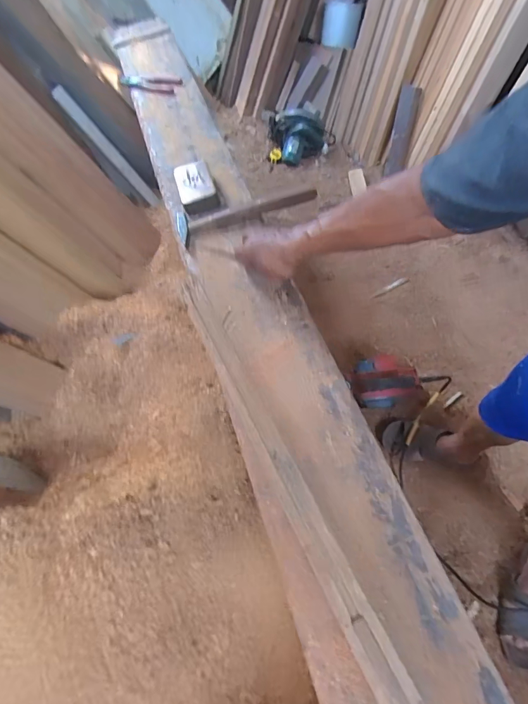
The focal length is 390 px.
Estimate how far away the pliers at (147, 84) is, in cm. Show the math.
Edges: (118, 83), (183, 84)
Physical size across the view ≈ 17.7 cm
Size in pixels = √((183 - 118)² + (84 - 83)²) = 65 px
Distance = focal length × physical size / size in pixels = 390 × 17.7 / 65 = 106.2 cm
